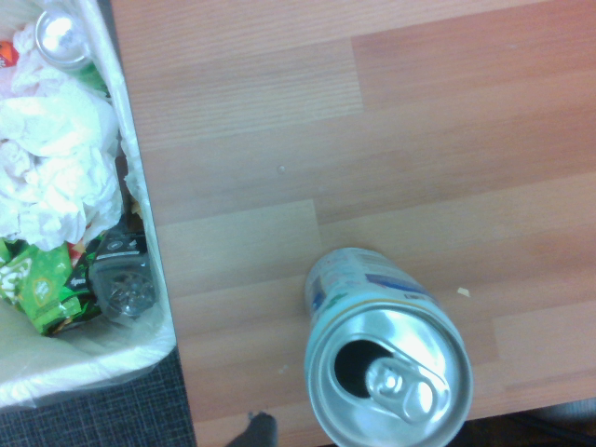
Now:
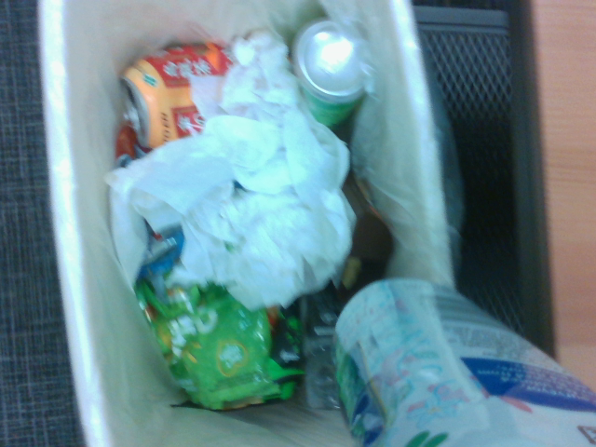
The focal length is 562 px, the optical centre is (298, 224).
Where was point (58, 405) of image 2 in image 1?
hidden
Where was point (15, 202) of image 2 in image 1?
out of view
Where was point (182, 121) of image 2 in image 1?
out of view
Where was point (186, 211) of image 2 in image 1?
out of view
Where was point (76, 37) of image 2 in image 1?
out of view
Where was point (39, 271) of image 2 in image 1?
out of view
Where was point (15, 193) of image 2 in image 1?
out of view
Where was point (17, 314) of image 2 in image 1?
out of view
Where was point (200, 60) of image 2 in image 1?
out of view
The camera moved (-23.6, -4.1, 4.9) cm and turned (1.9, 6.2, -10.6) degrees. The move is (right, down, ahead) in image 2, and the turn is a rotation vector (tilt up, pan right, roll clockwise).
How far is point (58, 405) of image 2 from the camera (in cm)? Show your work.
Same point in image 1: hidden, so can't triangulate
Estimated depth ≈ 81.5 cm
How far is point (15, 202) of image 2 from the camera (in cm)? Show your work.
Same point in image 1: out of view, so can't triangulate
Estimated depth ≈ 82.0 cm
